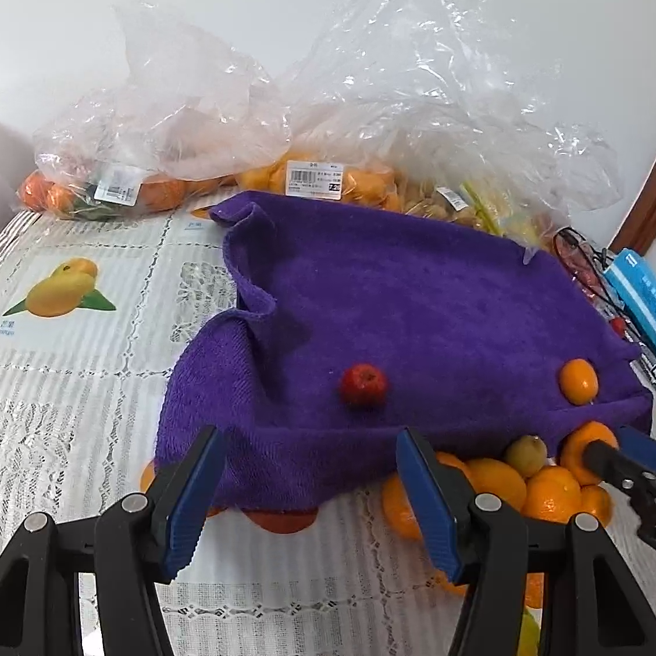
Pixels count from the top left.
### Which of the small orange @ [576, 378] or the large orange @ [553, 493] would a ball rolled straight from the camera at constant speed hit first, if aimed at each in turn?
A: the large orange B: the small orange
A

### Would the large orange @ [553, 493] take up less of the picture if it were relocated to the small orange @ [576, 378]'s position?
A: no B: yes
B

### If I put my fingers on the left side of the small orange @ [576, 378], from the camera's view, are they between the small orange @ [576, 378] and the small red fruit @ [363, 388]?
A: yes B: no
A

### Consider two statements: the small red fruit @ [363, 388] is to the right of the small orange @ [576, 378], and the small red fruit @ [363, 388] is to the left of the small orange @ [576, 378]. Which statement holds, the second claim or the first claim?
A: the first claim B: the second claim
B

